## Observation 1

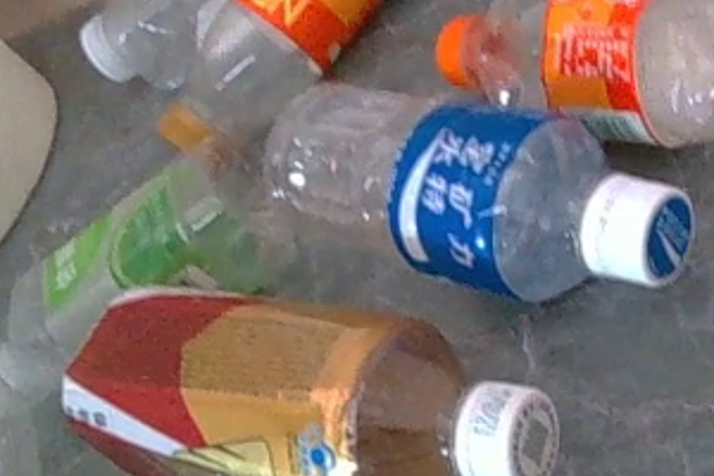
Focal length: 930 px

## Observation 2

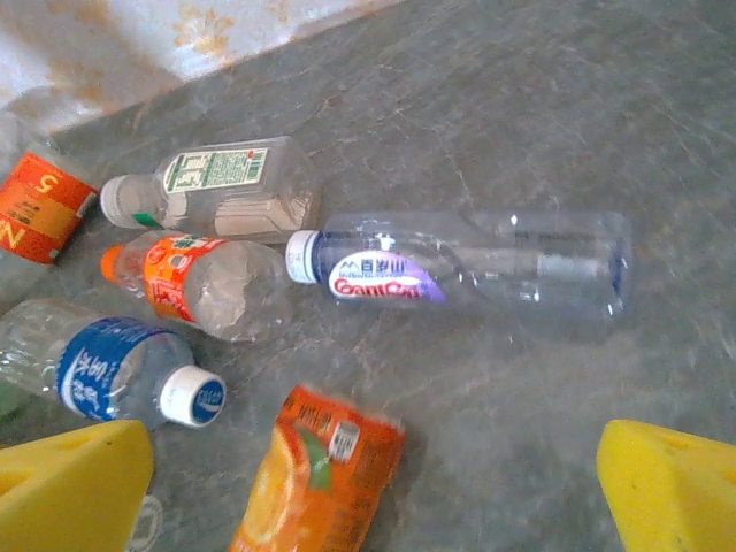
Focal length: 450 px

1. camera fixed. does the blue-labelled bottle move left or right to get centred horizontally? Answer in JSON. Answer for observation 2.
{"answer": "left"}
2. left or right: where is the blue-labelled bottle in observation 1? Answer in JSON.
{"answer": "right"}
